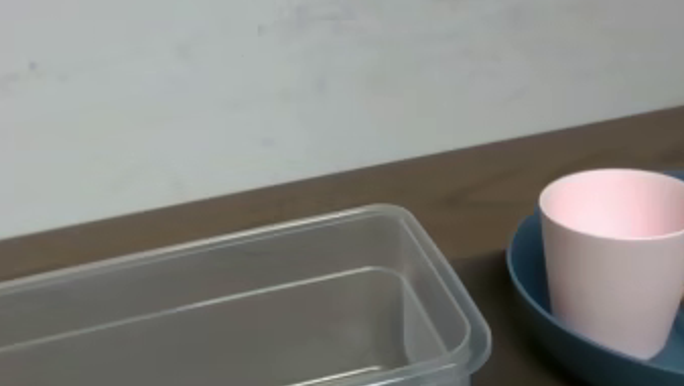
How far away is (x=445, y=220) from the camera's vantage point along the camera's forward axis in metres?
0.514

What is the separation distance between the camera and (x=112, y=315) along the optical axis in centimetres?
32.6

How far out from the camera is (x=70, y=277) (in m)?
0.316

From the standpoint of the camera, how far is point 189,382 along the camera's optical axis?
1.143 feet

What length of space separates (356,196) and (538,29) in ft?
0.736

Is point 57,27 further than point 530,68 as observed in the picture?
No

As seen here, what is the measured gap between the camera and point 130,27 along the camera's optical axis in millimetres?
553

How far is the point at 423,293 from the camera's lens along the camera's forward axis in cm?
29.2

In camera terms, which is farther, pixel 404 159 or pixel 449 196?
pixel 404 159

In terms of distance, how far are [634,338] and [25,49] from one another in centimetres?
49.8

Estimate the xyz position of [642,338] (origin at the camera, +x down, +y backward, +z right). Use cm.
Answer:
(7.1, -31.8, 14.8)

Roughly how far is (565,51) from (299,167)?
0.267 m

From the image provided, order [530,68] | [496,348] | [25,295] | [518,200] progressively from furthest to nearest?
[530,68]
[518,200]
[496,348]
[25,295]

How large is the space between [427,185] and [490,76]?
126 mm

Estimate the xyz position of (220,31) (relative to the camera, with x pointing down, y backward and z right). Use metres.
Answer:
(-0.133, -0.565, -0.102)

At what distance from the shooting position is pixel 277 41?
57.6 centimetres

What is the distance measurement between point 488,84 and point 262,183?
0.228m

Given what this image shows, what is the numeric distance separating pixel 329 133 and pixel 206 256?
0.307 m

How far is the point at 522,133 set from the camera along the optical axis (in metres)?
0.645

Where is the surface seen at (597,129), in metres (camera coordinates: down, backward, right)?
(-0.060, -0.635, 0.244)

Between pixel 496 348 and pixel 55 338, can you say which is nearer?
pixel 55 338

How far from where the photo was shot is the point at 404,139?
0.627 meters

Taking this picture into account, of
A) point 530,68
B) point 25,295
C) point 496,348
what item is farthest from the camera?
point 530,68
